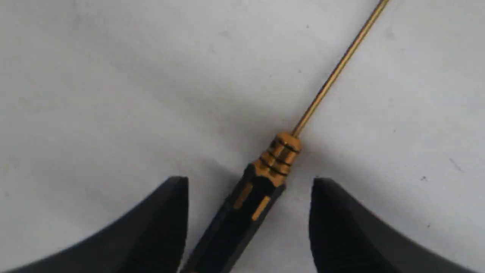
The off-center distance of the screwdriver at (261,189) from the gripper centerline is 5 mm right.
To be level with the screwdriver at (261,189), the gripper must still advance 18 mm.
